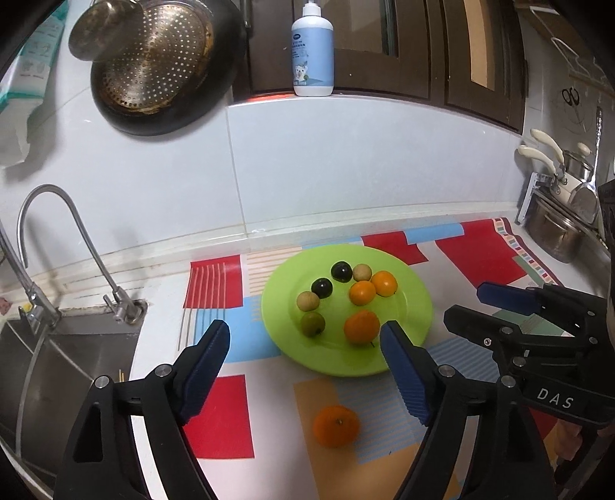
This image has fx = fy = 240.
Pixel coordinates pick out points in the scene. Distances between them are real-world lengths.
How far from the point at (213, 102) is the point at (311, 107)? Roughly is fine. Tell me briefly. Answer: About 130mm, straight-line.
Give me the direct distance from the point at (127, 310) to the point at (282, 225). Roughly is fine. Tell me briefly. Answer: Looks like 298mm.
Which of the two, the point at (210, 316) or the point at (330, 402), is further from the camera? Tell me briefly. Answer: The point at (210, 316) is deeper.
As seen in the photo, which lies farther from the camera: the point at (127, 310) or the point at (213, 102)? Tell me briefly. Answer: It's the point at (127, 310).
